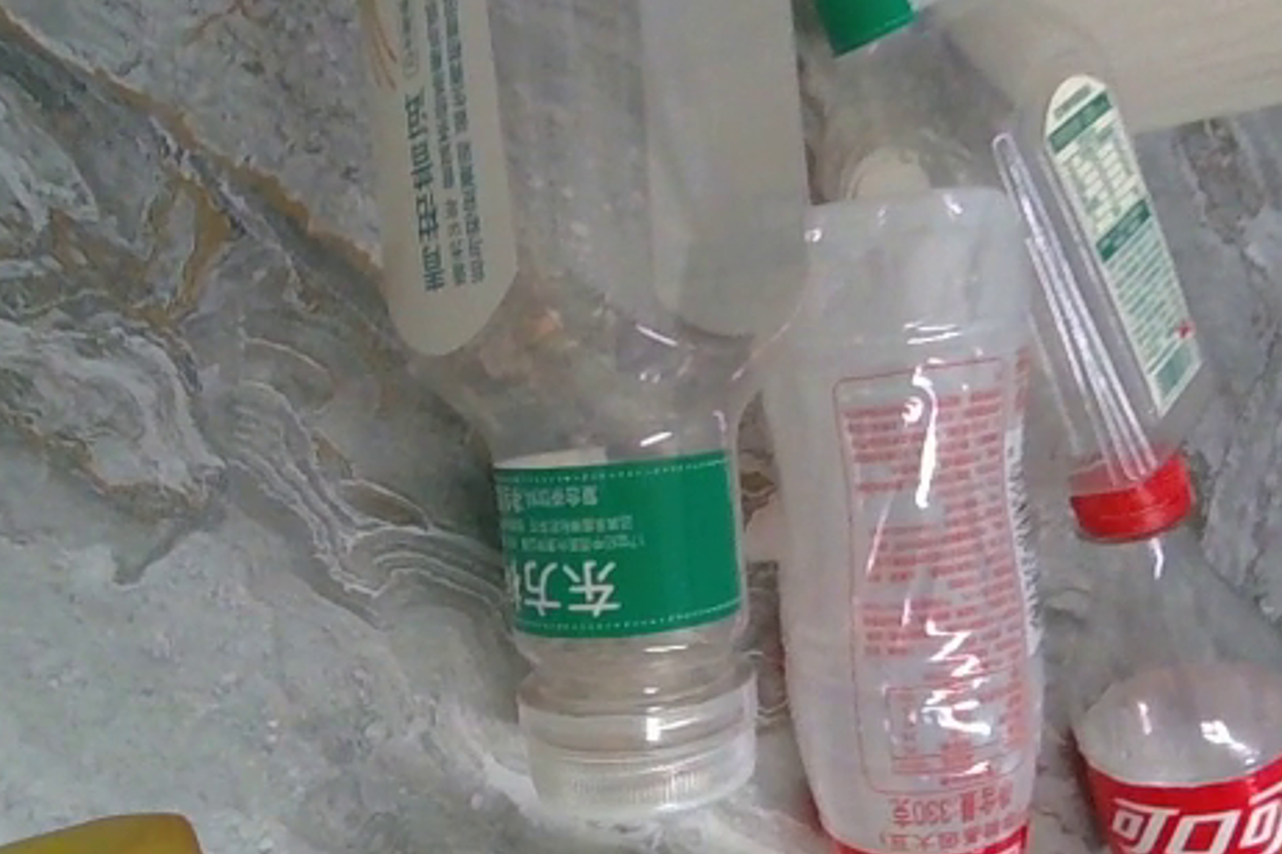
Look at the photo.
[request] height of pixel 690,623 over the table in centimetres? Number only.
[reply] 4.8
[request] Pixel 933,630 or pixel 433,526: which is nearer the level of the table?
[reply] pixel 433,526
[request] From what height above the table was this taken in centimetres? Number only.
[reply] 18.5
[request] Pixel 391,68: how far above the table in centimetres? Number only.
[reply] 2.8
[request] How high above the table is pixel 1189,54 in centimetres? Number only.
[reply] 5.5
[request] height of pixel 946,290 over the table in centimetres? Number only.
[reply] 6.1
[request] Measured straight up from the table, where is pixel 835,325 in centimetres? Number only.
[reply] 4.7
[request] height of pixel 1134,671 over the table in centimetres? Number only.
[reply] 2.9
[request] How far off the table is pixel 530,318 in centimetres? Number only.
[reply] 5.0
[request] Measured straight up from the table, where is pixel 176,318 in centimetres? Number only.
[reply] 0.0
